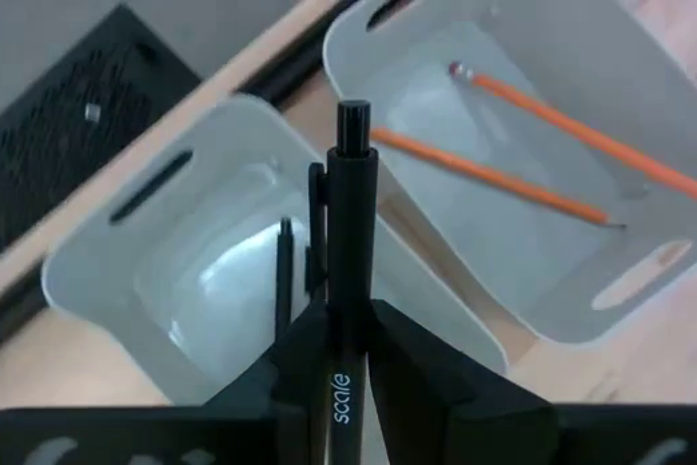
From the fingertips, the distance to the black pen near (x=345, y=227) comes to 30 mm.
